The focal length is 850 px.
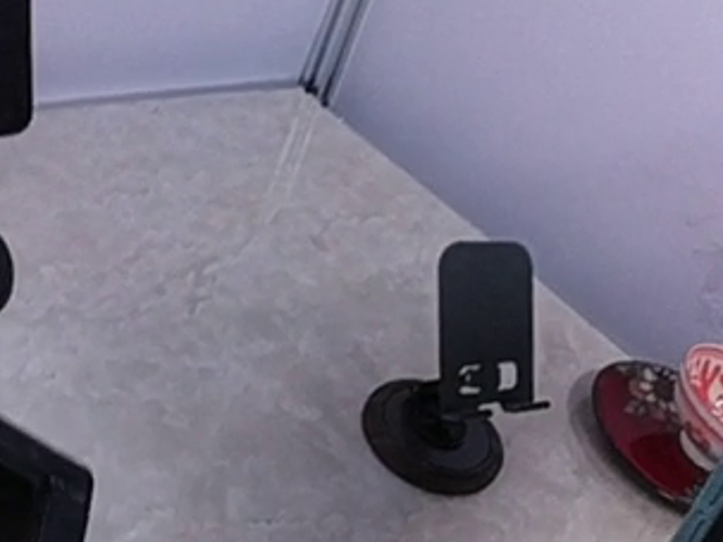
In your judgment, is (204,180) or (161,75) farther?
(161,75)

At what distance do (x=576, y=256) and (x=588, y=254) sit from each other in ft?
0.04

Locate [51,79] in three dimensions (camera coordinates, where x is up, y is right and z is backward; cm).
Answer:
(17.2, -27.8, -71.1)

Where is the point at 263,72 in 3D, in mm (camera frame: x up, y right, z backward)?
(216, -107, -900)

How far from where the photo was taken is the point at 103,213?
0.59m

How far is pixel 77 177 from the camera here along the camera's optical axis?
61.9 cm

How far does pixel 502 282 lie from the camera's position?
47.6 cm

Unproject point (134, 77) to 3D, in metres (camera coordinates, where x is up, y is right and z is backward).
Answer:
(0.186, -0.218, -0.778)

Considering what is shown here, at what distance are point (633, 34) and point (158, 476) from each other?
1.812 feet

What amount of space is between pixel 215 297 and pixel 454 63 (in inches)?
16.34

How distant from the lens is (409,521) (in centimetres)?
45.8

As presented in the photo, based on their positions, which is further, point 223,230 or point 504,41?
point 504,41

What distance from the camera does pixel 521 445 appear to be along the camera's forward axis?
1.788ft

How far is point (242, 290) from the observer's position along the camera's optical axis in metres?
0.58

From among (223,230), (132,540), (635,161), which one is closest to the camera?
(132,540)

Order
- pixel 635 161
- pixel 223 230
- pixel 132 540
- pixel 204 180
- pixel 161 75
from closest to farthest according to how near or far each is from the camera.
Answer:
pixel 132 540 → pixel 223 230 → pixel 204 180 → pixel 635 161 → pixel 161 75

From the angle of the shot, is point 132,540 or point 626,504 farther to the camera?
point 626,504

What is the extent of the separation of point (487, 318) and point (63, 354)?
24.6 centimetres

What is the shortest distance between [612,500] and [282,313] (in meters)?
0.26

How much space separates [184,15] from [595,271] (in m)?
0.46

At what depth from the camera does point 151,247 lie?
585 millimetres

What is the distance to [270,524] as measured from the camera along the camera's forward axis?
42.6cm

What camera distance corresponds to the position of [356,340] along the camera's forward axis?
578 mm
